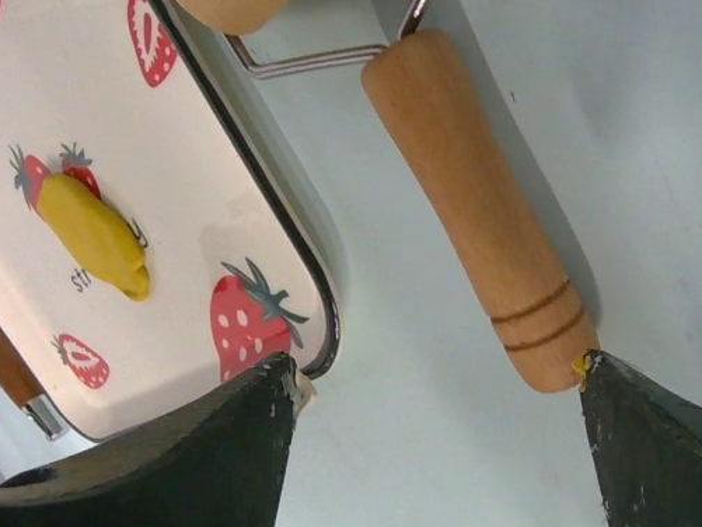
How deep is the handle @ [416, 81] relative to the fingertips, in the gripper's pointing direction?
approx. 7.0 cm

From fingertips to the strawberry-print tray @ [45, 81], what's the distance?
approx. 28.0 cm

